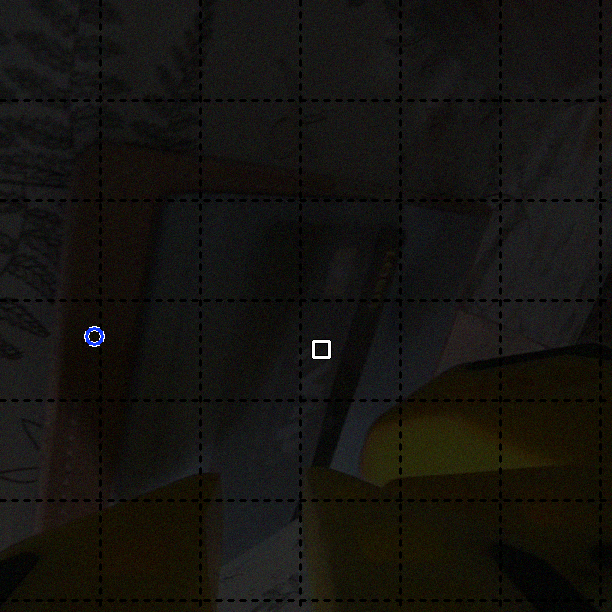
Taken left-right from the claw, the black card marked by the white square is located 1.4 centimeters to the right.
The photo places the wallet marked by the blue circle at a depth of 7.5 centimeters.
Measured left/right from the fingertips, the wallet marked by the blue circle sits 2.6 centimeters to the left.
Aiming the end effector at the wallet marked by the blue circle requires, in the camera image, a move up.
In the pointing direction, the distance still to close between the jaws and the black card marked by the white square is 3.5 centimeters.
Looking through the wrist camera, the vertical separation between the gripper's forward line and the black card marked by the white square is 1.1 centimeters up.
